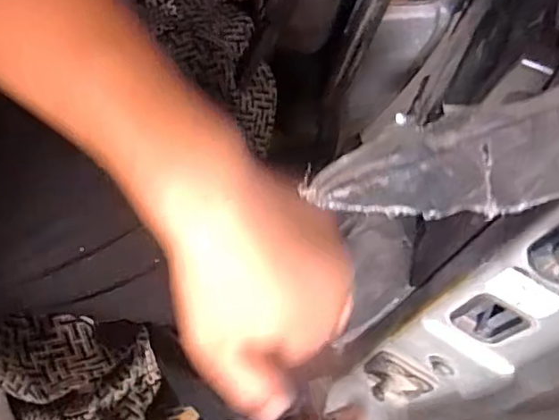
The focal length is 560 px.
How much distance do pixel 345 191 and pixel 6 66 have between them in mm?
161

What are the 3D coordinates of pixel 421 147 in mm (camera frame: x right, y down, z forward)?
(48, -21, 203)

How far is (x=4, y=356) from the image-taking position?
15.50 inches

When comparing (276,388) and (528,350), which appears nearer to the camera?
(276,388)

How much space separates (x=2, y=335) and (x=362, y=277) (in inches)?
10.89

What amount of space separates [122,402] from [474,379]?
0.978 feet

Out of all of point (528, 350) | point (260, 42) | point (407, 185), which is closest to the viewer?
point (407, 185)

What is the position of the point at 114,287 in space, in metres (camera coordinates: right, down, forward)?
(-0.104, 0.049, 0.339)

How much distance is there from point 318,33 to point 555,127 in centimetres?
58.1

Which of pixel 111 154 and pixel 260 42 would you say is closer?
pixel 111 154

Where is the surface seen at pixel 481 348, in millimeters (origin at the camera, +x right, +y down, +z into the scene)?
(116, 82, 347)

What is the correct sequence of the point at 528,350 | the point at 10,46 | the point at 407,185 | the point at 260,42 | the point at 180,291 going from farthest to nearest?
the point at 260,42
the point at 528,350
the point at 180,291
the point at 10,46
the point at 407,185

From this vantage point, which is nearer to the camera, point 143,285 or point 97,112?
point 97,112

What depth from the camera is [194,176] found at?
0.242 meters

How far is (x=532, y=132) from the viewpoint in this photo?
0.186 m

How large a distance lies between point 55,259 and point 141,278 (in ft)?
0.175

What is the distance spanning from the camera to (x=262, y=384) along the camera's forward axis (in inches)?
11.20

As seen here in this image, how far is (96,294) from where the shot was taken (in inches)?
13.44

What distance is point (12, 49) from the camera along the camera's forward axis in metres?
0.235

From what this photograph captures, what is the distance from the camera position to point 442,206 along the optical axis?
0.193m

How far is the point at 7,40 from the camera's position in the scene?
0.766 ft

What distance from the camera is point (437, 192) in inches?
7.70

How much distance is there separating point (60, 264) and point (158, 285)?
0.204ft
